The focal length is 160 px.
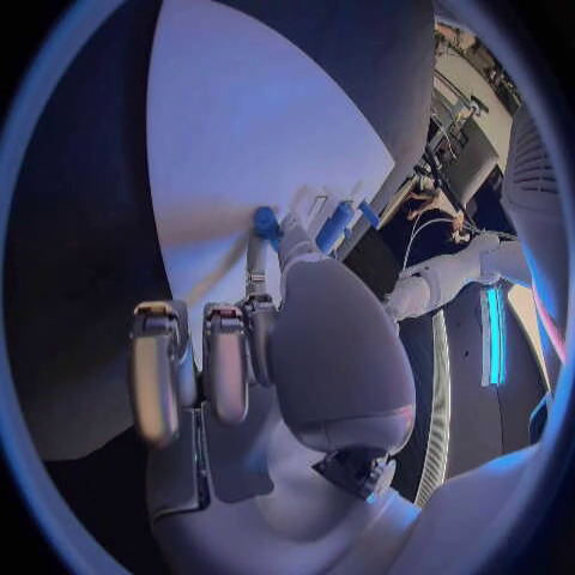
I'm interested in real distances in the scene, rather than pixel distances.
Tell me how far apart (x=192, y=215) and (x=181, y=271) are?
3.4 centimetres

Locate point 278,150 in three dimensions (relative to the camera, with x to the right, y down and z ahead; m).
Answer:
(-0.003, -0.065, 0.083)

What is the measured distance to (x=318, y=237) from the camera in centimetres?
17.9

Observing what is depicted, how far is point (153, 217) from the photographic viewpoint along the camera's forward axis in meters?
0.059

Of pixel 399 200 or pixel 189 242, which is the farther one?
pixel 399 200

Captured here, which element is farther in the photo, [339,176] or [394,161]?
[394,161]

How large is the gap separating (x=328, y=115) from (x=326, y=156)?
3.2 cm

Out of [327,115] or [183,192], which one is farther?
[327,115]

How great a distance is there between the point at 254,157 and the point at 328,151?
0.234ft

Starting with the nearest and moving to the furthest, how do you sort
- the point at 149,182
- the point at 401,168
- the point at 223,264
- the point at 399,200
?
1. the point at 149,182
2. the point at 223,264
3. the point at 401,168
4. the point at 399,200

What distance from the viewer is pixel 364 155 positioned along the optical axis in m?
0.151

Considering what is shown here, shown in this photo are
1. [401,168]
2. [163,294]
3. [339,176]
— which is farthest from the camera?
[401,168]

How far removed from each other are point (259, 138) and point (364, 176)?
189mm

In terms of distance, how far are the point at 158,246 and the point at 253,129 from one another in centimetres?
6.8

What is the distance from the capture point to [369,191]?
25.1cm

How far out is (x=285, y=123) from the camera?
0.072 meters

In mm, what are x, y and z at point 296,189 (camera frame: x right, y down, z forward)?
(10, -63, 121)

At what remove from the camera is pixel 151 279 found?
0.255 ft

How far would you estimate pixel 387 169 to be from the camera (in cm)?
24.4

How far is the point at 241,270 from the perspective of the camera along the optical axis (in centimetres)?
14.8

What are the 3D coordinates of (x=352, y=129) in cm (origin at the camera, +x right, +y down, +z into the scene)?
(6.0, -11.0, 10.8)

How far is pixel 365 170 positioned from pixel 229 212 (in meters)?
0.193

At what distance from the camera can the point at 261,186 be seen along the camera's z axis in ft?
0.310
